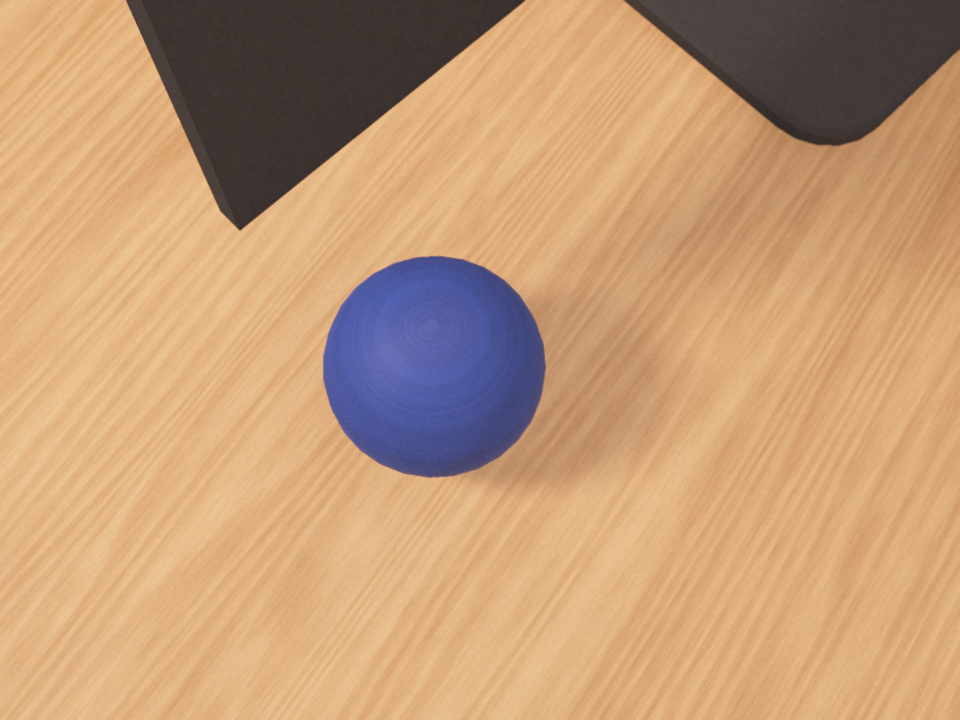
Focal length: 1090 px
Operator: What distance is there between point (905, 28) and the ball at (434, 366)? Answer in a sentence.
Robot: The distance is about 0.234 metres.
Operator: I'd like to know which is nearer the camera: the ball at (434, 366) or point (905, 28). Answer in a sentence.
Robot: It looks like the ball at (434, 366) is nearer.
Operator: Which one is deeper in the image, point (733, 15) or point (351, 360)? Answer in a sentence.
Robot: Point (733, 15) is further.
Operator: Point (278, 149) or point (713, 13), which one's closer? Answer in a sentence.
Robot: That would be point (278, 149).
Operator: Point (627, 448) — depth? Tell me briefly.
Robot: Around 0.356 metres.
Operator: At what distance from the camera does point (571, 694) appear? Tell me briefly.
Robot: Around 0.329 metres.
